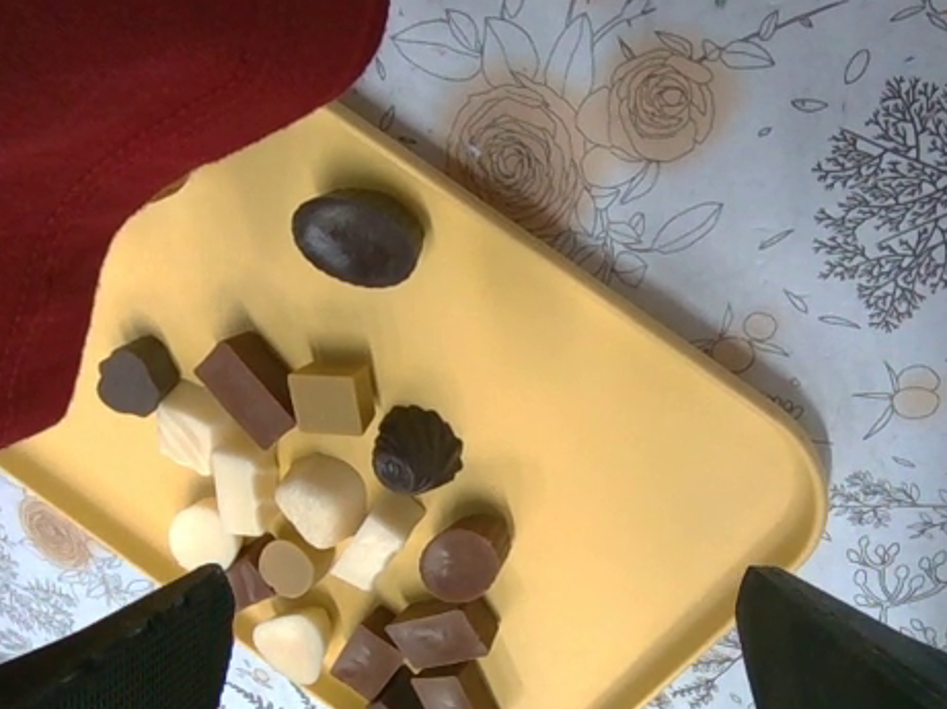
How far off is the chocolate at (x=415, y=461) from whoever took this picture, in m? 0.280 m
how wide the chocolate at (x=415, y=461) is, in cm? 2.7 cm
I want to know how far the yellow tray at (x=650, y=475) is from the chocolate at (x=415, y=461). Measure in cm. 7.3 cm
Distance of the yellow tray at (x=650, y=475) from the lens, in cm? 26.6 cm
